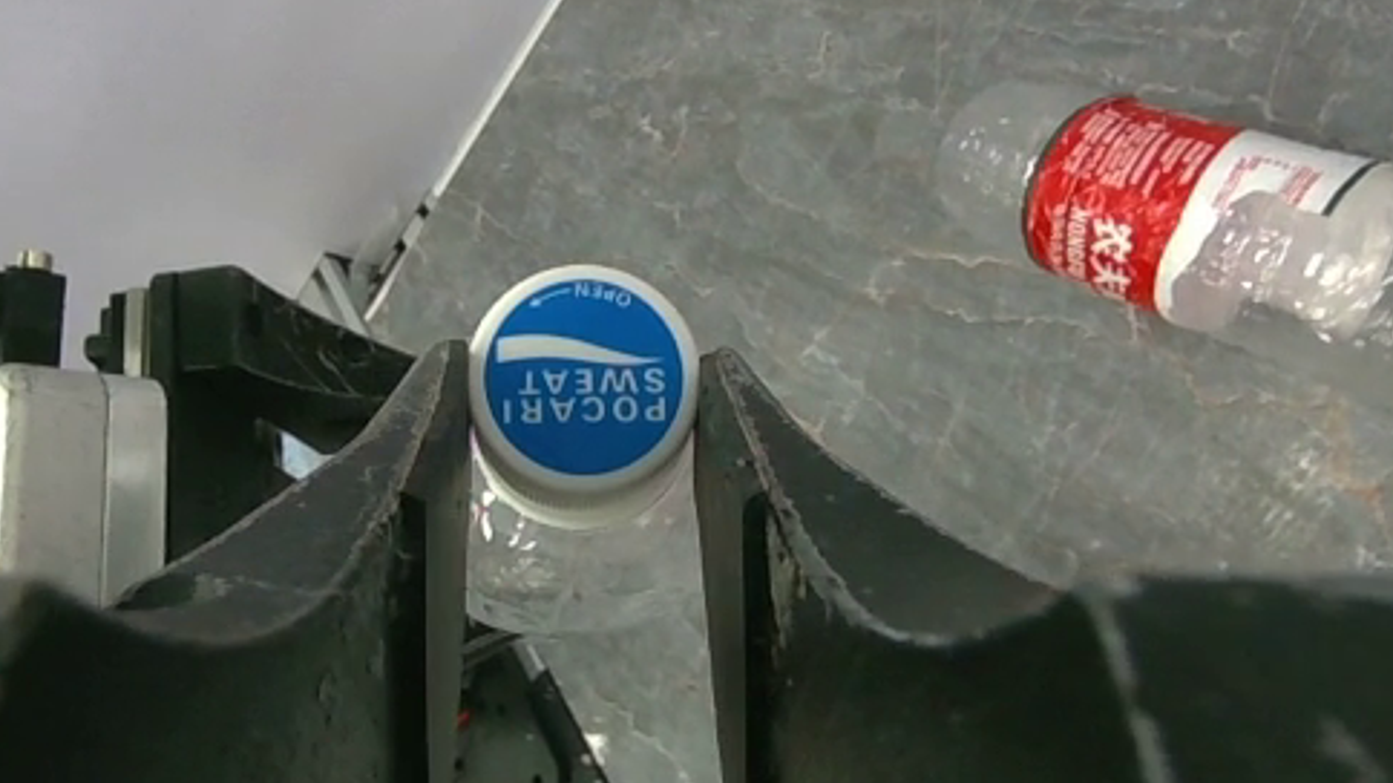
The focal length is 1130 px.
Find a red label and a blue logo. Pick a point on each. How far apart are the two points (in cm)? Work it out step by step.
Red label: at (1115, 179), depth ≈ 34.1 cm
Blue logo: at (585, 364), depth ≈ 13.4 cm
Offset in the image plane ≈ 16.1 cm
Depth offset = 34.1 - 13.4 = 20.7 cm
Straight-line distance = √(offset in the image plane² + depth offset²) = √(16.1² + 20.7²) = 26.2 cm
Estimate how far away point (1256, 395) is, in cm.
35.4
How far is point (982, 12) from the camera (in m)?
0.464
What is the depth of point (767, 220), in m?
0.516
